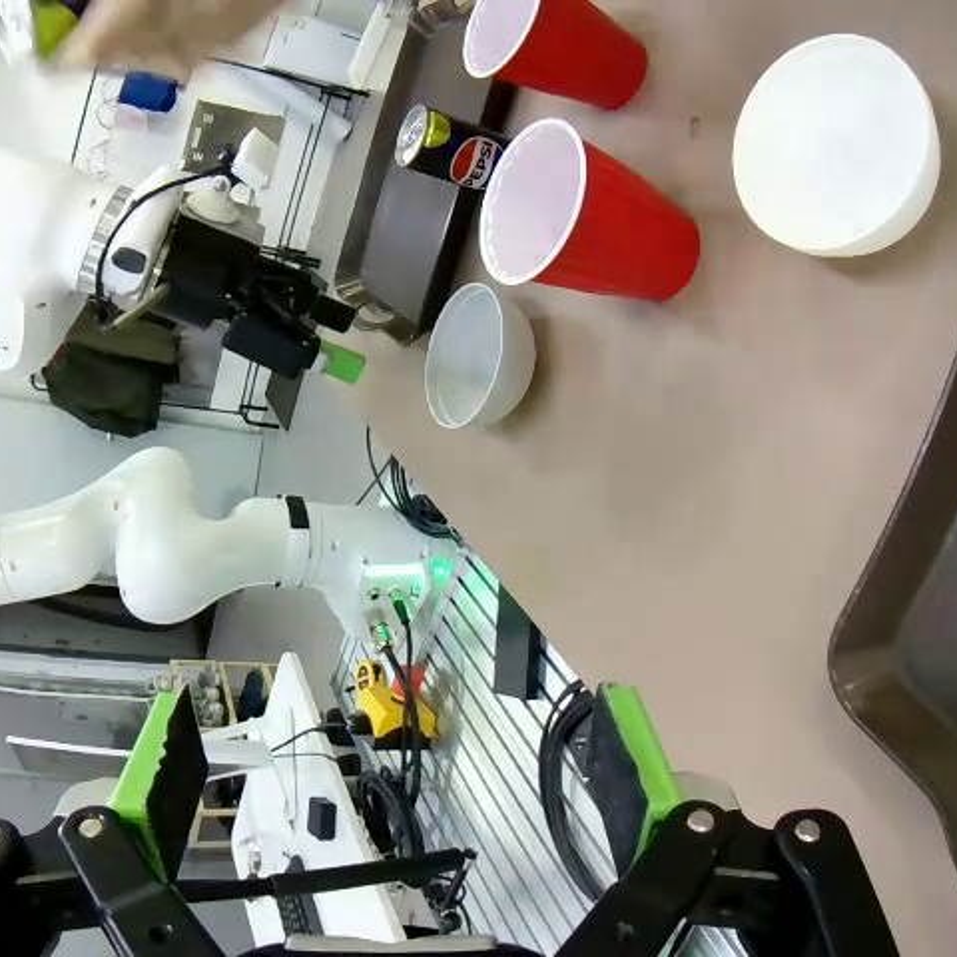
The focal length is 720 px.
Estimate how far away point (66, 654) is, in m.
4.096
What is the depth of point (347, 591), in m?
0.911
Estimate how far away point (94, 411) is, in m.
3.262
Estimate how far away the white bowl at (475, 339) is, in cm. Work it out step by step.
True size ~ 11.0 cm
Opposite edges: (480, 284), (480, 425)
Apparent size = 425 - 284 = 141 px
Distance = focal length * true size / apparent size = 720 * 11.0 / 141 = 56.2 cm
